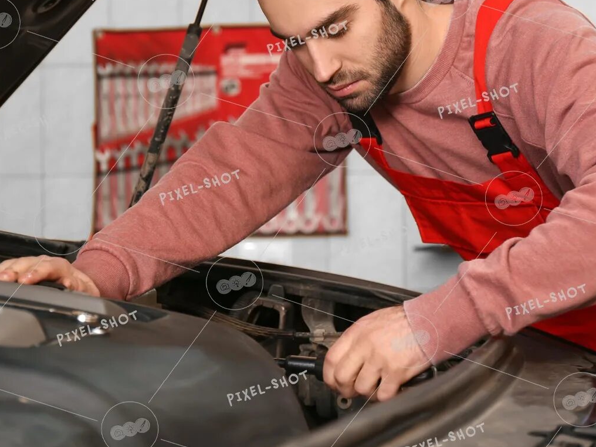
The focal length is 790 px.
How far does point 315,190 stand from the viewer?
3.04 meters

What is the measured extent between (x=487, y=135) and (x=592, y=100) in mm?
214

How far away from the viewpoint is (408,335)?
2.48 feet

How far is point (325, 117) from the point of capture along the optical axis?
1191 mm

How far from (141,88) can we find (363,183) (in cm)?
93

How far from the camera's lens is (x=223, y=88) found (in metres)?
3.02

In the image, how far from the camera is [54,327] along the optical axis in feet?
2.13

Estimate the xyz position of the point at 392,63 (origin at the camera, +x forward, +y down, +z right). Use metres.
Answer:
(1.02, -0.21, 0.12)

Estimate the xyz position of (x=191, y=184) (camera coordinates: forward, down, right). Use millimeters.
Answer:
(1129, -56, -153)

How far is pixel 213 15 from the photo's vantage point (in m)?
2.97

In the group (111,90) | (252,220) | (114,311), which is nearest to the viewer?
(114,311)

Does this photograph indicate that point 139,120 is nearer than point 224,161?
No

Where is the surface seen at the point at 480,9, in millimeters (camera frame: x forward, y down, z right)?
(1001, -272, 232)

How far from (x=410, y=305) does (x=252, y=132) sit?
0.50m

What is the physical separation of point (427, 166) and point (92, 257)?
1.58ft

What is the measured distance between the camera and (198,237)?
1.10 metres

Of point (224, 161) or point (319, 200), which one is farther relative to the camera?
point (319, 200)

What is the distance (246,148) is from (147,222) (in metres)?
0.20

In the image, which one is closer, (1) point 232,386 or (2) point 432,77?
(1) point 232,386

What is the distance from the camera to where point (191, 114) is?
3.01 meters

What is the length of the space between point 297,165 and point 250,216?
11 cm

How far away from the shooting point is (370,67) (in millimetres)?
1000

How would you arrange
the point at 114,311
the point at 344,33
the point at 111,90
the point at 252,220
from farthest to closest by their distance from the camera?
the point at 111,90
the point at 252,220
the point at 344,33
the point at 114,311
